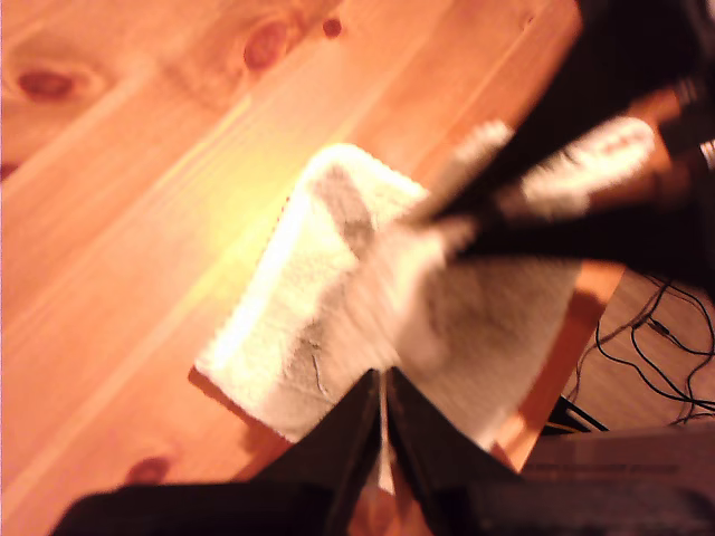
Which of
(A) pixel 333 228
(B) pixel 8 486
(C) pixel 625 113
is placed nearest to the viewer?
(C) pixel 625 113

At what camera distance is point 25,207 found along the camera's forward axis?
231 mm

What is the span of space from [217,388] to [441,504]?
18.0 centimetres

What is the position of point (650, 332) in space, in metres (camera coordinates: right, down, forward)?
(0.710, 0.137, 1.287)

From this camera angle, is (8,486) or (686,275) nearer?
(686,275)

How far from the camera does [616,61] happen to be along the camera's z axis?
105 mm

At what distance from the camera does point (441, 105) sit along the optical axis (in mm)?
301

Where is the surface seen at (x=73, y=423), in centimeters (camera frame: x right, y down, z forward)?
(-12.5, 6.1, 21.3)

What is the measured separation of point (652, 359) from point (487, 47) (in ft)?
3.899

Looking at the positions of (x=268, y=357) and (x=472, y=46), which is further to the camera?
(x=472, y=46)

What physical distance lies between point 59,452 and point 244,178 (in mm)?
148

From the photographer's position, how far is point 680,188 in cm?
11.2

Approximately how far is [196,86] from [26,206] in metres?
0.100

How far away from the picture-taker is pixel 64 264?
0.229 metres

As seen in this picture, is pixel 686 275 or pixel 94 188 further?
pixel 94 188

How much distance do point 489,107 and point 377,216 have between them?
107 millimetres

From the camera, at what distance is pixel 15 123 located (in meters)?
0.240

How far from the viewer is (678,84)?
0.349 ft

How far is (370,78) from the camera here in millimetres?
294

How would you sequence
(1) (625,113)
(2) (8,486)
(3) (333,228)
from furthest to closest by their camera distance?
(3) (333,228) → (2) (8,486) → (1) (625,113)

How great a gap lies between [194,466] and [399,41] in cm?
25.8

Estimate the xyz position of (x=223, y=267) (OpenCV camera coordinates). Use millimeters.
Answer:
(-71, -5, 245)

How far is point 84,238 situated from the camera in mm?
234
